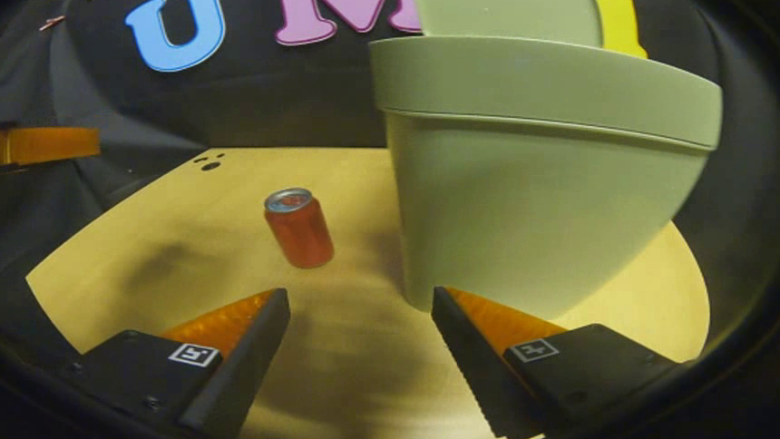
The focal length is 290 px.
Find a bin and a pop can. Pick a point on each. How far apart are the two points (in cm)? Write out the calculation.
Bin: pixel (537, 173), depth ≈ 13.2 cm
Pop can: pixel (299, 228), depth ≈ 33.5 cm
Difference across the image ≈ 17.6 cm
Depth difference = 33.5 - 13.2 = 20.3 cm
Distance = sqrt(difference across the image^2 + depth difference^2) = sqrt(17.6^2 + 20.3^2) = 26.9 cm
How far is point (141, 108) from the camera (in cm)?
59.7
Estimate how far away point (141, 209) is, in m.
0.586
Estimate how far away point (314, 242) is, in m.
0.353
